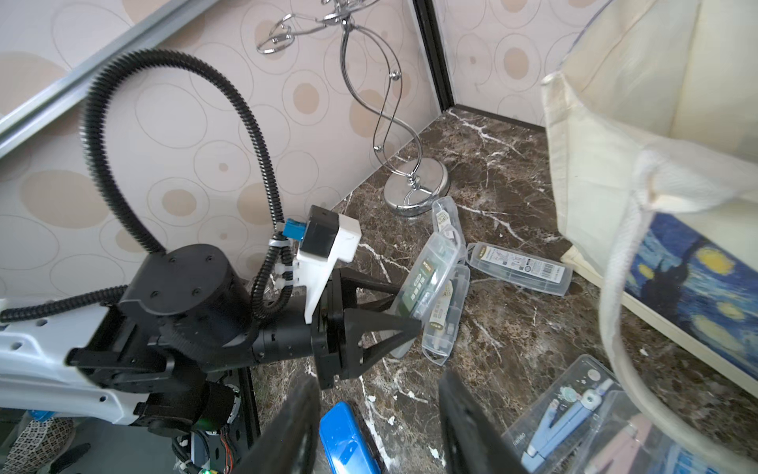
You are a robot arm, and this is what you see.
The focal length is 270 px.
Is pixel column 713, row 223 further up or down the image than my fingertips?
Up.

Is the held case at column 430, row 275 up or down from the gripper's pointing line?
down

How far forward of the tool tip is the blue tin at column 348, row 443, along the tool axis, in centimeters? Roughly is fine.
13

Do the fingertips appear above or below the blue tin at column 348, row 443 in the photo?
Above.

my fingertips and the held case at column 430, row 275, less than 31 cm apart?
Yes.

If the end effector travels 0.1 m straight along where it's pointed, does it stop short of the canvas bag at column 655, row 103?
Yes.

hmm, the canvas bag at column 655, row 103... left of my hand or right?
right

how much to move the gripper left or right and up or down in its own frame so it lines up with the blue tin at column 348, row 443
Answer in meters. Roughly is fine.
0.04 to the left; 0.28 down

